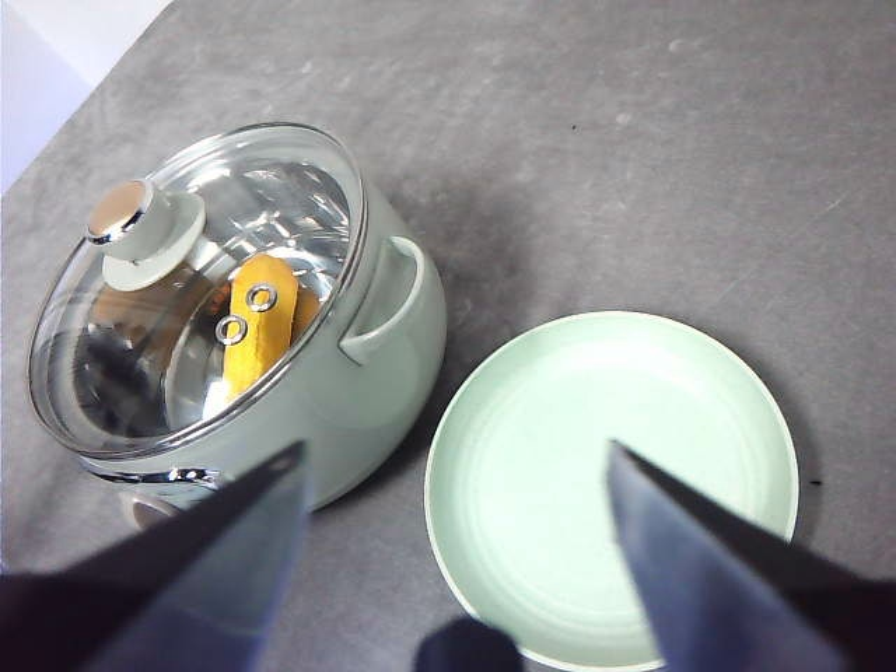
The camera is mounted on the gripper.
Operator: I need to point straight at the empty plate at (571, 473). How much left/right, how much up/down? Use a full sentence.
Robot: The alignment correction needed for the empty plate at (571, 473) in the gripper's frame is 6.7 centimetres to the right and 14.0 centimetres down.
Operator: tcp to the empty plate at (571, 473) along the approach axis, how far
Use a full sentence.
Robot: The remaining forward travel before the fingers are even with the empty plate at (571, 473) is 20.3 centimetres.
